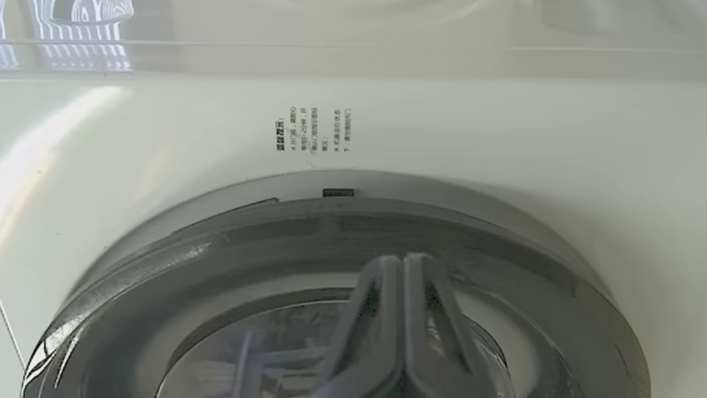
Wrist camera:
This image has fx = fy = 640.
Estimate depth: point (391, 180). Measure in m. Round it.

0.37

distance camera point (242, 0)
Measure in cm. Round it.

44

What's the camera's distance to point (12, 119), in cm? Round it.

36

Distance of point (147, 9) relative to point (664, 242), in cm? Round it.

37

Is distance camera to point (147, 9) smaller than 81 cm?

Yes.

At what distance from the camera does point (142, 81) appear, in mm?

350

